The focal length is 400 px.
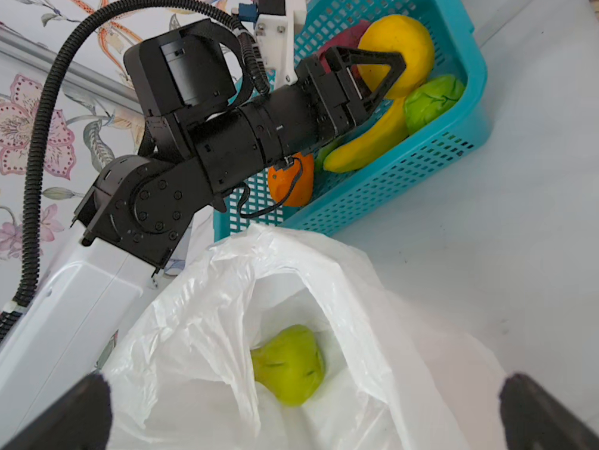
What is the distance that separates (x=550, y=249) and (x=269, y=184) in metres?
0.32

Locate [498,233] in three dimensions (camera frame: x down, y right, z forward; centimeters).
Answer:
(0.5, 17.2, 34.9)

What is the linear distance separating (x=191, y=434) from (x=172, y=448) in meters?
0.02

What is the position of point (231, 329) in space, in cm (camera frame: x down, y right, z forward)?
(7.8, -5.6, 34.5)

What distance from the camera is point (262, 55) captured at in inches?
13.36

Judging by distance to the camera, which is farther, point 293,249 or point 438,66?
point 438,66

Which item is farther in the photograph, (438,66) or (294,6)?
(438,66)

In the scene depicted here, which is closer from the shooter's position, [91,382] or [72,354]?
[91,382]

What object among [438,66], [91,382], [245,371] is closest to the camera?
[91,382]

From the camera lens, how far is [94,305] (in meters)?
0.26

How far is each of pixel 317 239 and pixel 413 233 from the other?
17.3cm

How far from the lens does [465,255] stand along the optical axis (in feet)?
1.20

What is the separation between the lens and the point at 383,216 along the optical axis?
446 mm

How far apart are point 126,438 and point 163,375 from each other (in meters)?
0.05

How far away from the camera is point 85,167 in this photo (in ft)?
2.41

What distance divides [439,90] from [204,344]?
0.28 metres

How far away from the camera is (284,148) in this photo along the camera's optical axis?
1.093ft

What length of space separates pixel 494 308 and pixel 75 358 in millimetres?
311

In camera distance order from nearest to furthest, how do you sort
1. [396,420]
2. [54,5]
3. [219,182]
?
[396,420], [219,182], [54,5]

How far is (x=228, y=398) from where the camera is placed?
1.233ft

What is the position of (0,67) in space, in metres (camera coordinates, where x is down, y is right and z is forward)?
(-0.252, -0.509, 0.655)

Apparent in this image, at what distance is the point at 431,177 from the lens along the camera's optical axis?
409 mm

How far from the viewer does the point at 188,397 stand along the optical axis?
35.0 centimetres
